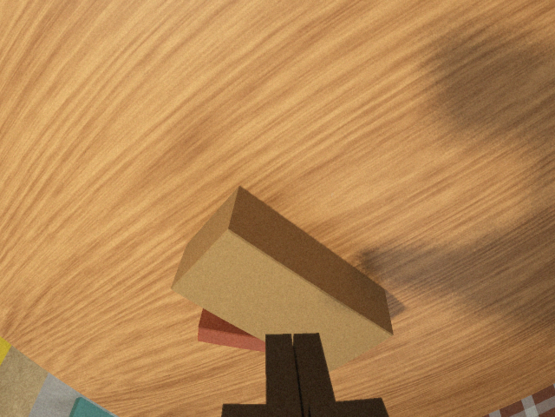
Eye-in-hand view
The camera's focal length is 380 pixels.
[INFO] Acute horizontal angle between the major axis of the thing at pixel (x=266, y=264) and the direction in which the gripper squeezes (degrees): 39°
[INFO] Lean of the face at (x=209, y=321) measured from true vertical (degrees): 0°
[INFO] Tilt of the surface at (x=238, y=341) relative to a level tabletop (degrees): 0°
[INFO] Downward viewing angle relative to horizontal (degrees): 56°
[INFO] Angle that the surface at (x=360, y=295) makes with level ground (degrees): 90°
